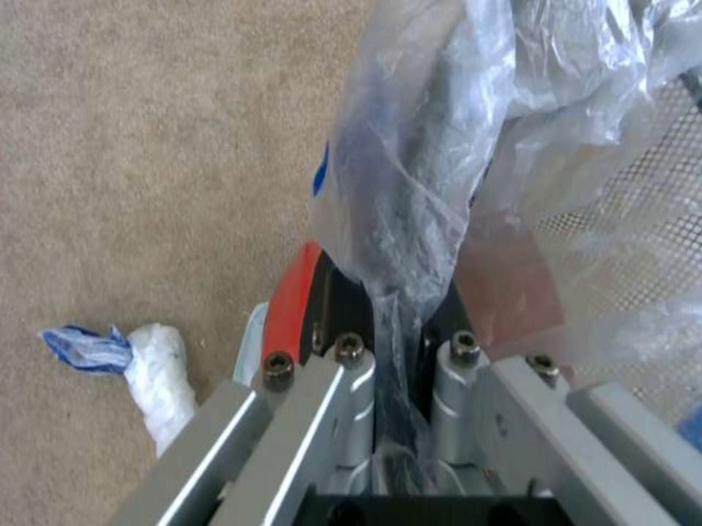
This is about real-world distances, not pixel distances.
[request] Can you estimate how far the spot at 129,390 is from the spot at 330,71?
[reply] 0.387 meters.
[request] Camera distance of the spot at 442,451?
[reply] 0.098 meters.
[request] How much is the distance from the spot at 42,161 to the spot at 442,451?
[reply] 0.484 meters.
[request] What's the camera depth reading for the spot at 113,432?
[reply] 0.377 meters.
[request] What distance separates the spot at 132,90 from the camera?
[reply] 0.426 meters.
[request] From the camera, how far is the spot at 330,71?
[reply] 0.496 meters.
